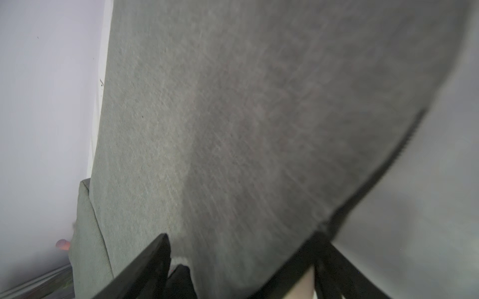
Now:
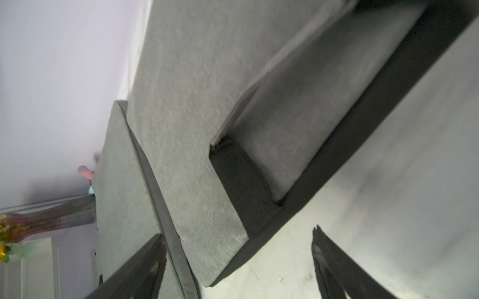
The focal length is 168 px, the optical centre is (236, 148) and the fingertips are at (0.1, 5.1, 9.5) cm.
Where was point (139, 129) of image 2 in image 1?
[98, 217]
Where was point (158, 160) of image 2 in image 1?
[115, 252]
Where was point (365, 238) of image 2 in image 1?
out of view
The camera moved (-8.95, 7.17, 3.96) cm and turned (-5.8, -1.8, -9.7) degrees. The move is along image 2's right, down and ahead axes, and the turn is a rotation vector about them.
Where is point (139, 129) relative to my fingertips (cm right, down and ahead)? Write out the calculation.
In image 1: (98, 217)
Lens distortion: small, but non-square pixels can throw off triangulation
Depth ~ 27.6 cm
Right of the camera ~ -16.1 cm
Down from the camera ~ -2.8 cm
From the fingertips = (right, down, depth) - fingertips = (-16.1, -2.8, 27.6) - (0.1, 5.1, 9.5) = (-16.2, -7.9, 18.1) cm
Between the fingers? no
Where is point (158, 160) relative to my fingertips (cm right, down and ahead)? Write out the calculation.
In image 1: (115, 252)
Lens distortion: small, but non-square pixels can throw off triangulation
Depth ~ 22.6 cm
Right of the camera = (x - centre x) * depth / focal length = (158 - 236) * 22.6 / 168 = -10.5 cm
Down from the camera = (y - centre y) * depth / focal length = (160 - 148) * 22.6 / 168 = 1.6 cm
From the fingertips = (right, down, depth) - fingertips = (-10.5, 1.6, 22.6) - (0.1, 5.1, 9.5) = (-10.6, -3.5, 13.1) cm
Between the fingers? no
